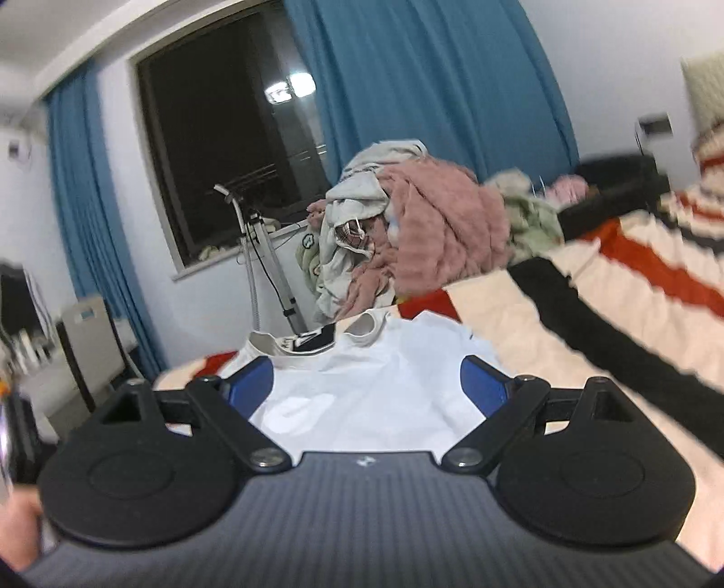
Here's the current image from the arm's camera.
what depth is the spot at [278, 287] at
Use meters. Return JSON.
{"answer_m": 1.41}

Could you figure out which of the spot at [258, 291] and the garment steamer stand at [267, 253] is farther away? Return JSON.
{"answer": "spot at [258, 291]"}

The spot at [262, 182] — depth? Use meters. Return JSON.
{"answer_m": 1.76}

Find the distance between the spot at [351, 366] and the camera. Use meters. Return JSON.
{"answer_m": 0.46}

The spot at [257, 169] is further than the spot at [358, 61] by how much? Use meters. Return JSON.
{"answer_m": 0.27}

